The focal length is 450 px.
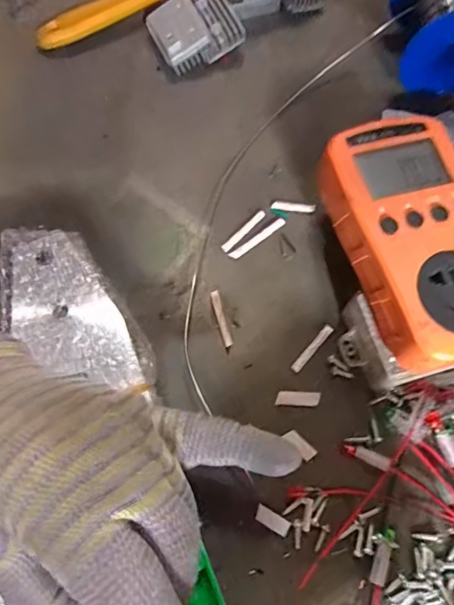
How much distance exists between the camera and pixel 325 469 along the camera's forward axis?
0.782 feet

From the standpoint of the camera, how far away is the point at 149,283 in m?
0.267

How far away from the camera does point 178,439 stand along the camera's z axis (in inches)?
7.12

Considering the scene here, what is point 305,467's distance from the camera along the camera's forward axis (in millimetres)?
237

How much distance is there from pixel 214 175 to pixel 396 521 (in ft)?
0.751

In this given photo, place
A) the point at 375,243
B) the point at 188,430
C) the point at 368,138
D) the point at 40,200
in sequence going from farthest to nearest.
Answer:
the point at 40,200 > the point at 368,138 > the point at 375,243 > the point at 188,430

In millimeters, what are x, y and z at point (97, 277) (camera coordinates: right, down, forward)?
(-70, -13, 248)

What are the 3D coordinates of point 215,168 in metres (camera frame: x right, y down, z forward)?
(-0.007, -0.087, 0.296)

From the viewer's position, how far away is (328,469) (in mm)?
239

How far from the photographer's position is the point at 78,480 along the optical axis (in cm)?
13.6

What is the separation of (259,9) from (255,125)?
0.317 ft

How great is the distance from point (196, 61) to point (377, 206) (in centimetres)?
18.0

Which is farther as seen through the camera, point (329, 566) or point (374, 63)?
point (374, 63)

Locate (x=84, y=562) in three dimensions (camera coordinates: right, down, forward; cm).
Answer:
(-4.0, 7.3, 12.6)

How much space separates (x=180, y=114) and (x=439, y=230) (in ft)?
0.618

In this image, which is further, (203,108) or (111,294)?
(203,108)

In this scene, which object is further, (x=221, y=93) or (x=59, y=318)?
(x=221, y=93)

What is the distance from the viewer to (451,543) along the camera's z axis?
228mm

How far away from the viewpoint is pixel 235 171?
0.974 ft

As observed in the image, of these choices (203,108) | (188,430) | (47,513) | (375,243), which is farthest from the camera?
(203,108)

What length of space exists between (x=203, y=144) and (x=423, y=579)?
28.3cm

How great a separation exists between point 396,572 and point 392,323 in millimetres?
128

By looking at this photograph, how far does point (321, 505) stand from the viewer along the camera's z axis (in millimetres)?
230
